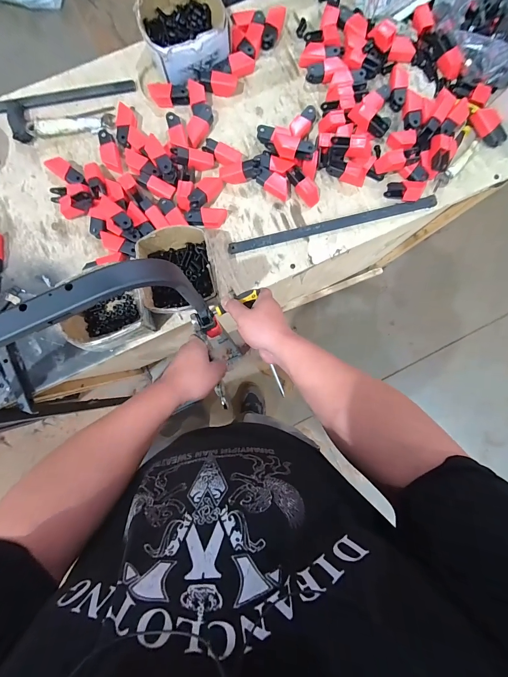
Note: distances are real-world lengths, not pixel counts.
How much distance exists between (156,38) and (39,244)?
52.4 cm

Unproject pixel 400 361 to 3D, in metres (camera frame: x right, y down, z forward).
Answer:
(0.752, 0.117, 1.532)

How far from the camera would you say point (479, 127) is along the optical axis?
68.2 cm

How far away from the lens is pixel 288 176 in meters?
0.648

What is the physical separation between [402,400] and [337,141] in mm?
575

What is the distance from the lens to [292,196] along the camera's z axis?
2.189 feet

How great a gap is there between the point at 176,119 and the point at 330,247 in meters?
0.436

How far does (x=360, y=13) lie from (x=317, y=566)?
1064 mm

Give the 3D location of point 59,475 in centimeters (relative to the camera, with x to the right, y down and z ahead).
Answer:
(-20.5, 14.5, 31.5)

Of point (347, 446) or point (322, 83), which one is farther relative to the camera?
point (322, 83)

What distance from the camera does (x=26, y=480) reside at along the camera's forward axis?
1.021 feet

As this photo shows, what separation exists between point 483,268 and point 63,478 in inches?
77.24

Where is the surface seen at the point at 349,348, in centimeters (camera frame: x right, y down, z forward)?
(49.0, 5.0, 152.3)

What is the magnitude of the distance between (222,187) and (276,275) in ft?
0.759

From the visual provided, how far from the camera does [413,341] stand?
1.525 metres

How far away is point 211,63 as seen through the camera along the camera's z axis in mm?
647

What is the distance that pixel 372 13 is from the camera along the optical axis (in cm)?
70.4

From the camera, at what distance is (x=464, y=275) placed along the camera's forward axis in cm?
154.5

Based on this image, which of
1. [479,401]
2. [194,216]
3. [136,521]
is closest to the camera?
[136,521]

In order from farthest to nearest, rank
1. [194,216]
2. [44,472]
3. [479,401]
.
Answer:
[479,401], [194,216], [44,472]

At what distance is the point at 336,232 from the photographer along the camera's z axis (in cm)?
66.3

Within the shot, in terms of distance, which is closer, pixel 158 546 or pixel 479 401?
pixel 158 546

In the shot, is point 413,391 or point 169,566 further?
point 413,391
